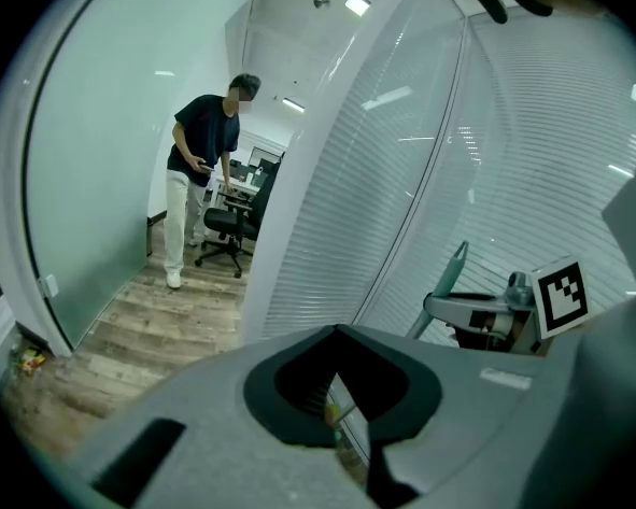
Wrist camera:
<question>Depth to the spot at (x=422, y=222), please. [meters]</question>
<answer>0.514 m</answer>
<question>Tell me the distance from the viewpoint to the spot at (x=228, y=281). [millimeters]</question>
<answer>1372 mm</answer>
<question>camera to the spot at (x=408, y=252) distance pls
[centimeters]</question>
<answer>55.2 cm</answer>
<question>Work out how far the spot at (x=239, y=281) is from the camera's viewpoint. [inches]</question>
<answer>56.6 in</answer>
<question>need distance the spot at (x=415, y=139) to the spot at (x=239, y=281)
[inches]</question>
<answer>63.1 in</answer>
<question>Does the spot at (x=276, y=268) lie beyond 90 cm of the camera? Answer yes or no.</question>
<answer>no</answer>
